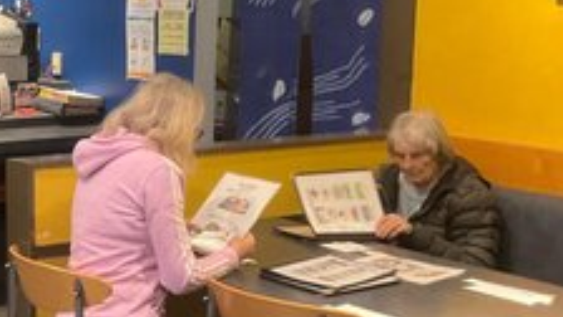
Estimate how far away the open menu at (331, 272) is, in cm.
354.3
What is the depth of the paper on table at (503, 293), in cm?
343.9
